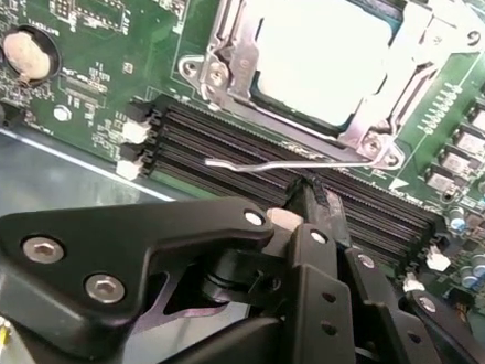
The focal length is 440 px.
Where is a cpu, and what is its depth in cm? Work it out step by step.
Location: (319, 49)
Opposite edges: (262, 29), (379, 82)
Size in the image = √((379 − 262)² + (82 − 29)²) = 128 px
True size ≈ 4.8 cm
Distance from the camera = focal length × true size / size in the image = 440 × 4.8 / 128 = 16.5 cm
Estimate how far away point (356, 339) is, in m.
0.104
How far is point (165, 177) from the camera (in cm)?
21.5
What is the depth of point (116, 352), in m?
0.074
